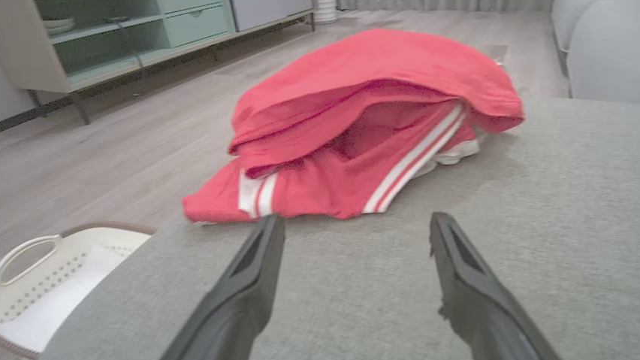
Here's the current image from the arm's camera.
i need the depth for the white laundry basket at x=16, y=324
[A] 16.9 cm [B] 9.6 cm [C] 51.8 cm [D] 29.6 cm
C
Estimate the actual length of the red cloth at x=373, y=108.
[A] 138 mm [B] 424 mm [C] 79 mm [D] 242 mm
D
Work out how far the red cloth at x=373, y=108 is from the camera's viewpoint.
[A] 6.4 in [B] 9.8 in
B
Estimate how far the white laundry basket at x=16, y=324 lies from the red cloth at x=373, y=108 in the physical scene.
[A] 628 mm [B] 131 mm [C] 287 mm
A
